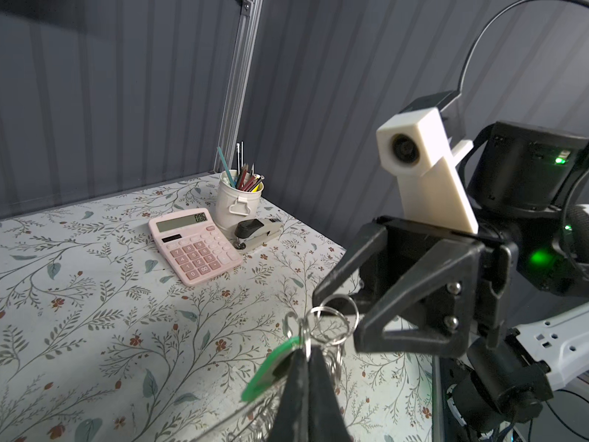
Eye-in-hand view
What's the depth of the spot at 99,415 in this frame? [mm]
approx. 265 mm

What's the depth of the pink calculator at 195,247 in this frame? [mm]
approx. 471 mm

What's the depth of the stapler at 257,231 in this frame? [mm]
approx. 535 mm

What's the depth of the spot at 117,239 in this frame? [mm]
approx. 456 mm

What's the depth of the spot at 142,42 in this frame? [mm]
approx. 491 mm

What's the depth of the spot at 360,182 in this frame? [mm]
approx. 659 mm

